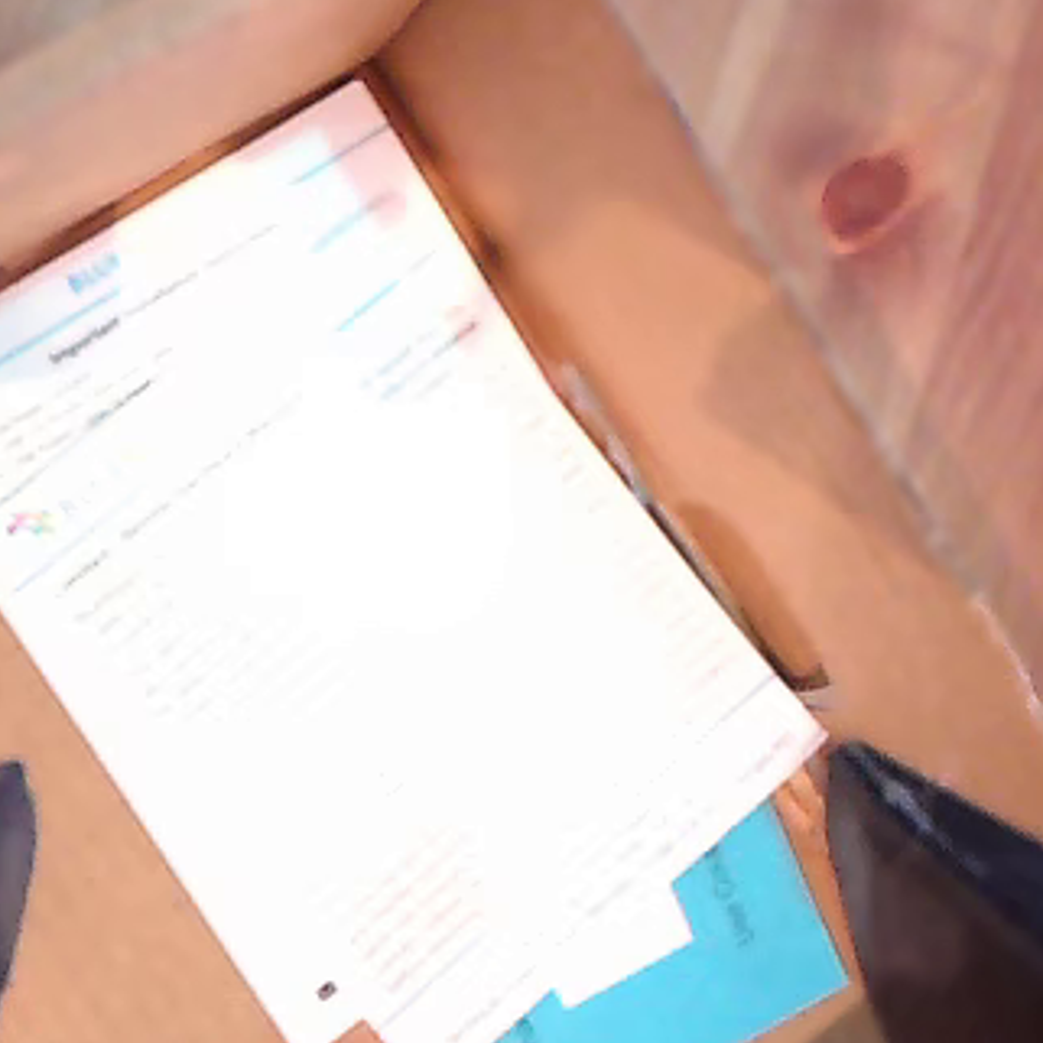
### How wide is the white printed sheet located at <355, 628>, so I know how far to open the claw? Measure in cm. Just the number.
7.7

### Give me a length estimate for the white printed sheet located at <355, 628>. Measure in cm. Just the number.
12.1

